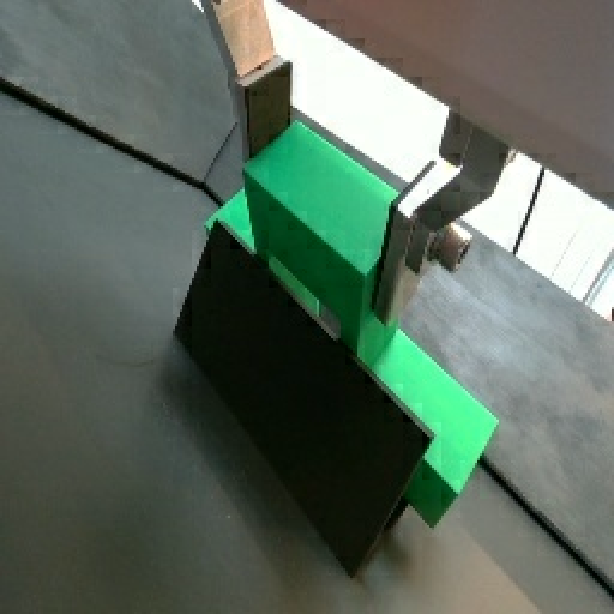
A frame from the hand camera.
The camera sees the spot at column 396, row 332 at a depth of 18.3 centimetres.
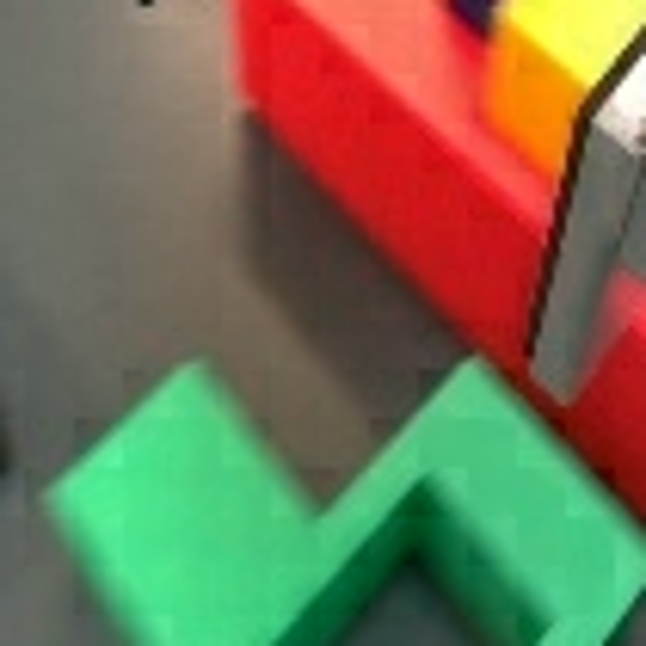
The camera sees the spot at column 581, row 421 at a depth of 26.5 centimetres.
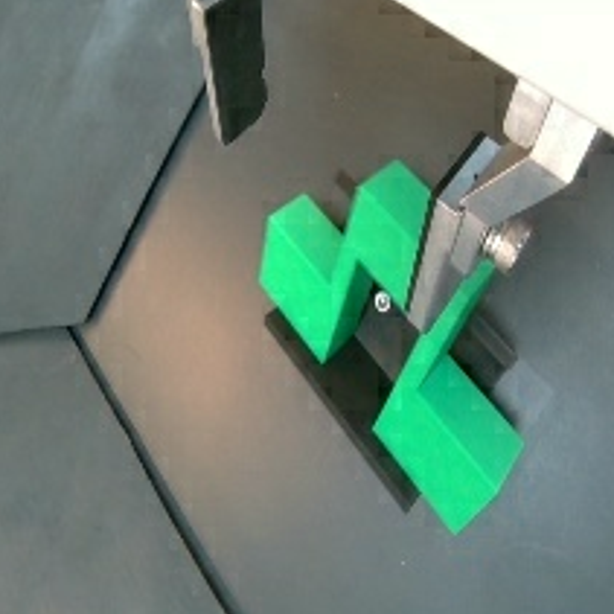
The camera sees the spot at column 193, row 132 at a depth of 36.3 centimetres.
